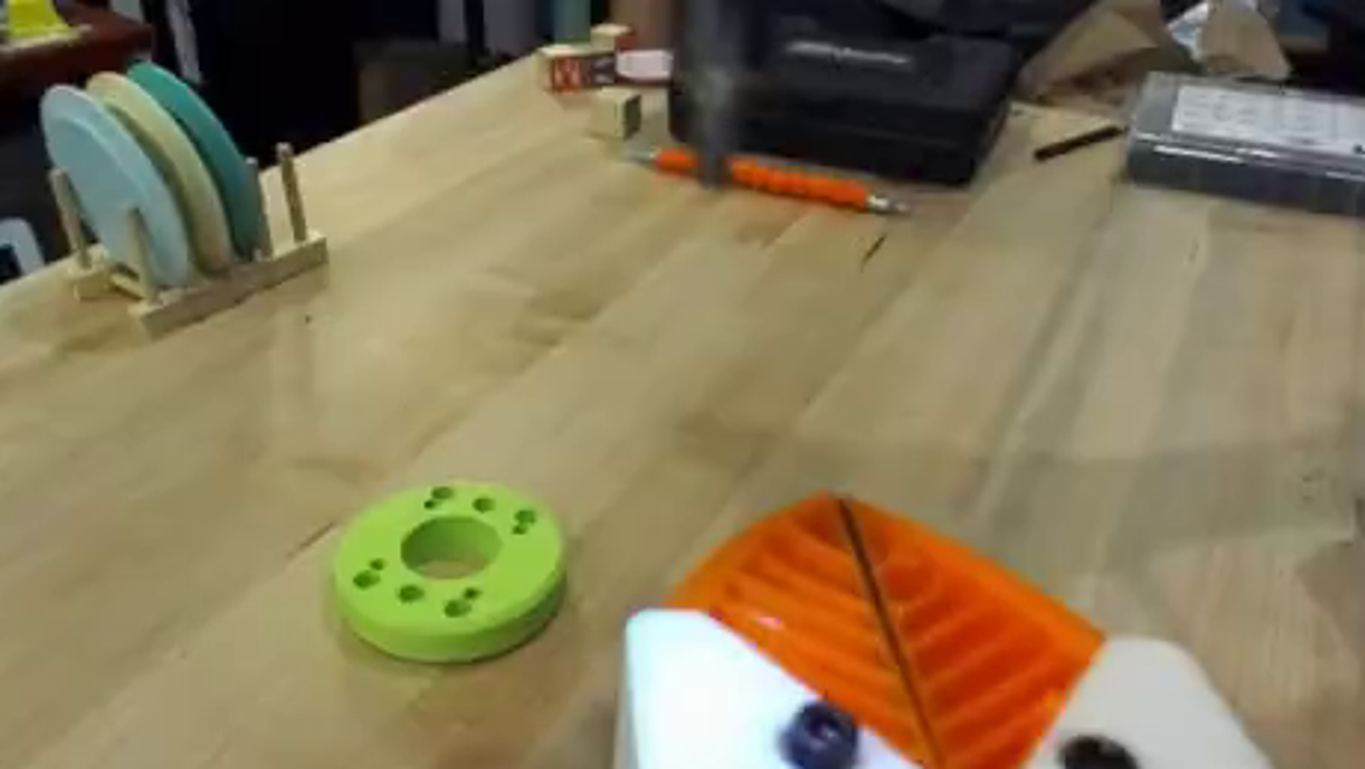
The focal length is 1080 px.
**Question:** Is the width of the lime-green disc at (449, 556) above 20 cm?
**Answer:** No.

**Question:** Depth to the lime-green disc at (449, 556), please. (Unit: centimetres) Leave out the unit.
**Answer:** 43.5

